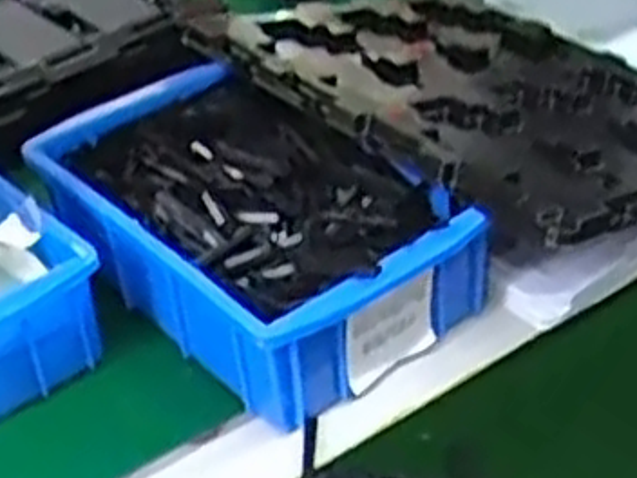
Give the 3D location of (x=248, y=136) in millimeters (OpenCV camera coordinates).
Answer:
(-34, -50, 553)

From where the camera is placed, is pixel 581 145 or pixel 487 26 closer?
pixel 581 145

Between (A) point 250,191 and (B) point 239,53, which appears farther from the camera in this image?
(B) point 239,53

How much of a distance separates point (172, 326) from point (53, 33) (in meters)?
0.293

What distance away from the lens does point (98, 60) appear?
687 mm

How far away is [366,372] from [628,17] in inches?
18.07

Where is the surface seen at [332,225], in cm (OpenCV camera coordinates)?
(0.6, -0.6, 49.8)

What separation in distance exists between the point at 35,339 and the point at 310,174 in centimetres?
14.6

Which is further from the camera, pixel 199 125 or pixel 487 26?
pixel 487 26

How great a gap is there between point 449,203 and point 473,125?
3.03 inches

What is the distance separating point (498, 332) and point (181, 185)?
162mm

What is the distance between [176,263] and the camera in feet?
1.536

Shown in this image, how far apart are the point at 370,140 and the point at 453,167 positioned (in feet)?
0.168

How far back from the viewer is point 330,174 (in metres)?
0.532

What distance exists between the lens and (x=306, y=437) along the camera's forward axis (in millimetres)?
456

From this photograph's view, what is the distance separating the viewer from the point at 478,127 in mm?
566

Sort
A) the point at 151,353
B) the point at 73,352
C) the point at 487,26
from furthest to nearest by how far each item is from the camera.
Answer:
the point at 487,26, the point at 151,353, the point at 73,352

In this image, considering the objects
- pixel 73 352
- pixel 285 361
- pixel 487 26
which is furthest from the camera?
pixel 487 26

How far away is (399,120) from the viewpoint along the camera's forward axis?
0.534m

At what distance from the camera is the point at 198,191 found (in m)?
0.518

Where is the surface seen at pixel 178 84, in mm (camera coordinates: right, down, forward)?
(-72, -80, 592)

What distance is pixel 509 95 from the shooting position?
603 mm

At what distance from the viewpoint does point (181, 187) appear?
0.521m
